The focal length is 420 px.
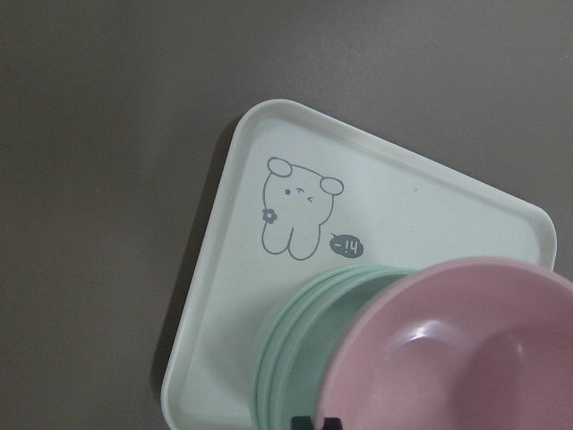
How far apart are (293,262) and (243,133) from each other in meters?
0.092

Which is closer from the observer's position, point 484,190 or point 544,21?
point 484,190

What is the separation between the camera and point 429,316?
210 mm

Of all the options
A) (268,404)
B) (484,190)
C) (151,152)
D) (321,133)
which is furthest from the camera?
(484,190)

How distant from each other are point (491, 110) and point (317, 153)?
0.175 meters

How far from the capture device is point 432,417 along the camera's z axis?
0.218 m

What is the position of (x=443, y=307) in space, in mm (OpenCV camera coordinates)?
(77, 45, 206)

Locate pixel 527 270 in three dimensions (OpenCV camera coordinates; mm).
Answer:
(107, 24, 185)

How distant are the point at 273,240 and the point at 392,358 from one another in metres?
0.106

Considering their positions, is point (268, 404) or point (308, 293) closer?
point (268, 404)

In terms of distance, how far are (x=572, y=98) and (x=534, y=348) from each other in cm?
30.3

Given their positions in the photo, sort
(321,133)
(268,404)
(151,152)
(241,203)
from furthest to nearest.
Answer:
(321,133)
(241,203)
(151,152)
(268,404)

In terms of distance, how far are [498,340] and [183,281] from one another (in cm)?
17.9

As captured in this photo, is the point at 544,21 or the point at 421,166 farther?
the point at 544,21

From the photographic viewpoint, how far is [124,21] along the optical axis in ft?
0.798

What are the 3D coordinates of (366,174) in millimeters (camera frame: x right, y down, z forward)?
(59, -32, 306)

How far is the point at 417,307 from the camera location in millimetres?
203

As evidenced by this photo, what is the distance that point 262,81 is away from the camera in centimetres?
27.7

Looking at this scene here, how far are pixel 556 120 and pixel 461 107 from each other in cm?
11.9

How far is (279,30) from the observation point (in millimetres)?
281

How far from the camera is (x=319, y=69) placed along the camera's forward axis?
0.293 metres

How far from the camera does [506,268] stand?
0.608ft

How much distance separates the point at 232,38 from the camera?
0.881ft
